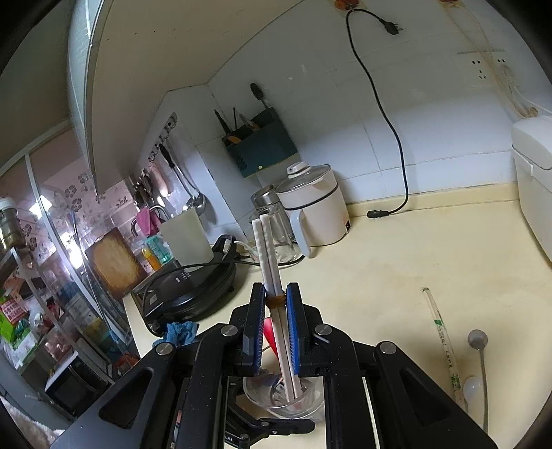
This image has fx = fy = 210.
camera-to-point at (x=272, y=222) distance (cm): 62.9
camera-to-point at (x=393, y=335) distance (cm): 24.8
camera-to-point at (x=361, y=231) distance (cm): 54.4
